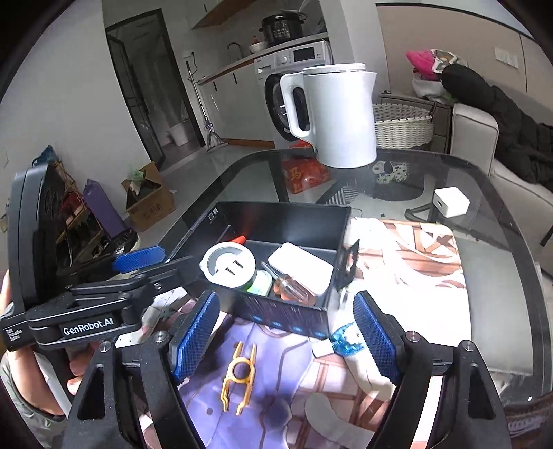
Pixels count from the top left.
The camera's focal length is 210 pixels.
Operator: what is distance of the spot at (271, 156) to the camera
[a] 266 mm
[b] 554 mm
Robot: [b]
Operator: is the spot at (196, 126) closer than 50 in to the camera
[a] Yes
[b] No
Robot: [b]
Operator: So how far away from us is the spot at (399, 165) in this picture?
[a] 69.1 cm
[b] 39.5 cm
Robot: [b]
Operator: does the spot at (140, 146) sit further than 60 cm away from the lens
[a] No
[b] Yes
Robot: [b]
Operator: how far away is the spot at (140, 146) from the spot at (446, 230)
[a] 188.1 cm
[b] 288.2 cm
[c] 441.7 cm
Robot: [a]
